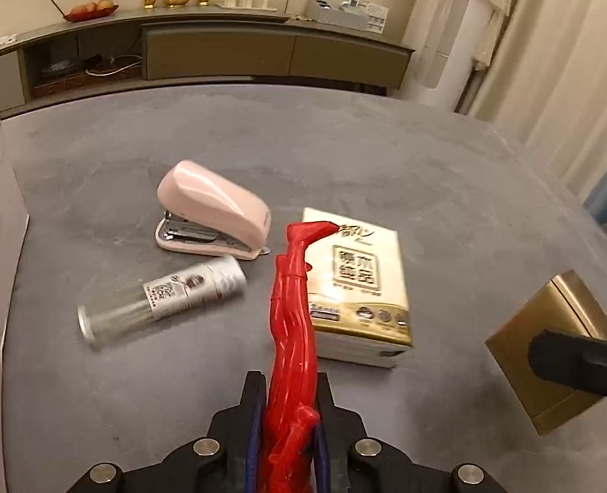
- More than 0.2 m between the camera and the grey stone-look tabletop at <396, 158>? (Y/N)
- Y.
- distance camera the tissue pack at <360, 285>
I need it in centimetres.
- That's 14.9 cm.
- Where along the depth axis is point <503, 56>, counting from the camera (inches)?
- About 52.4 in.
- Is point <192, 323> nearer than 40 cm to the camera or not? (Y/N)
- Y.
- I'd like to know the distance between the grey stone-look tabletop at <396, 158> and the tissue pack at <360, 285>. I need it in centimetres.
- My estimate is 19.8 cm.
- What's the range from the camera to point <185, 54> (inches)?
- Its depth is about 42.3 in.
